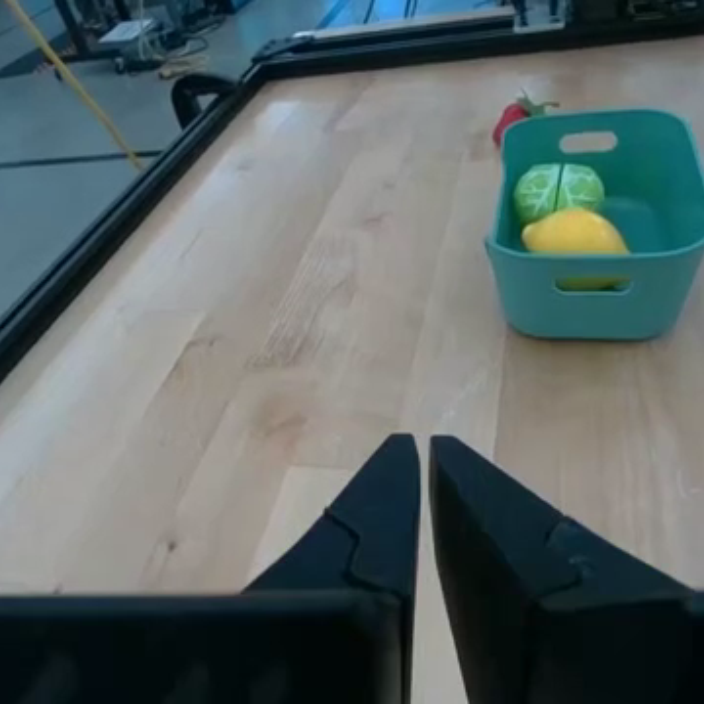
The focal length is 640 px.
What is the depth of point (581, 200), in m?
0.365
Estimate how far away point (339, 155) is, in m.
0.552
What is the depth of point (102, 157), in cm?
317.0
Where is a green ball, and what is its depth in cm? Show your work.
Pixel: (556, 186)
Opposite edges: (515, 198), (598, 179)
Span in pixels = √((598 - 515)² + (198 - 179)²) = 85 px
Physical span ≈ 4.9 cm
Depth = focal length · physical span / span in pixels = 640 · 4.9 / 85 = 36.9 cm
